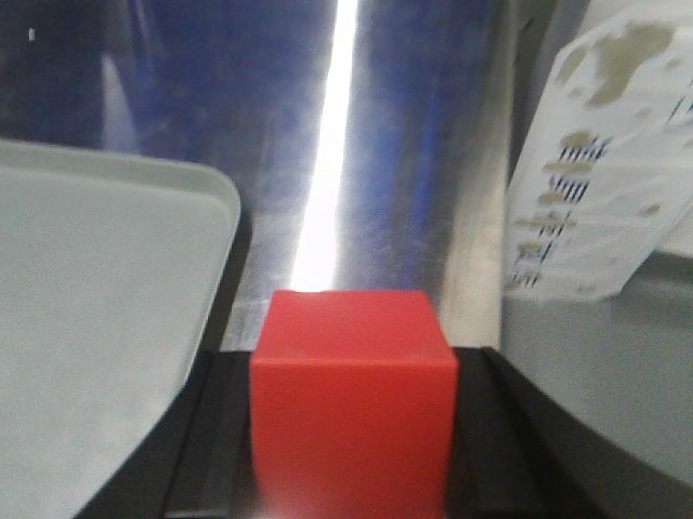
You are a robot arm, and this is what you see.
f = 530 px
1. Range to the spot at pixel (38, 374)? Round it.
I'd estimate 26 centimetres.
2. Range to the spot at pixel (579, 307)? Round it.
I'd estimate 115 centimetres.
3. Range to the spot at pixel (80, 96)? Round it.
I'd estimate 35 centimetres.
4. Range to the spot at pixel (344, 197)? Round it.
I'd estimate 31 centimetres.
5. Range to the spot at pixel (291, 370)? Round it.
I'd estimate 9 centimetres.
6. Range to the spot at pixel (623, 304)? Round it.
I'd estimate 116 centimetres.
